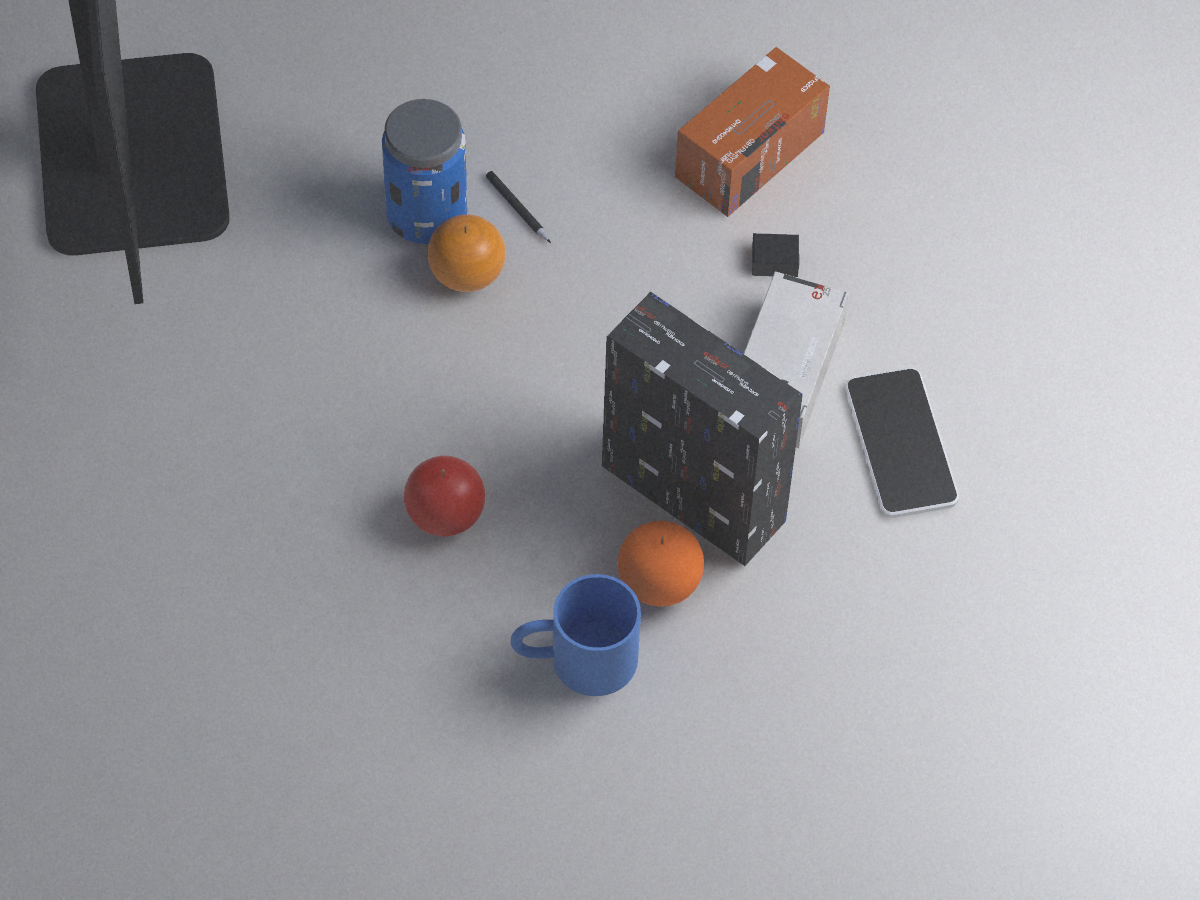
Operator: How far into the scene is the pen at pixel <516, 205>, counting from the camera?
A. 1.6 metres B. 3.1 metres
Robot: B
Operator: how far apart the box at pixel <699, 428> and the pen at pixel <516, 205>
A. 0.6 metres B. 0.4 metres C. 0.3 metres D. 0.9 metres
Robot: B
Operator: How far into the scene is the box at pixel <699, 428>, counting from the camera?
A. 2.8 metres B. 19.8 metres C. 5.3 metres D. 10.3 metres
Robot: A
